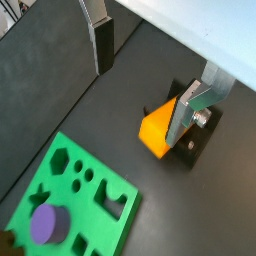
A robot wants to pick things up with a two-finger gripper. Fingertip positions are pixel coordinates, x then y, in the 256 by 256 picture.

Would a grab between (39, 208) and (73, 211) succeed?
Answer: Yes

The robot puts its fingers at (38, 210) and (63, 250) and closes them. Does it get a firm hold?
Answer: Yes

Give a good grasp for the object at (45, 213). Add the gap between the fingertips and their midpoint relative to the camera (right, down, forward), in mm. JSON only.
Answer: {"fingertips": [[49, 252], [57, 198]], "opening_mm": 71, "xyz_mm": [-135, 135, 294]}

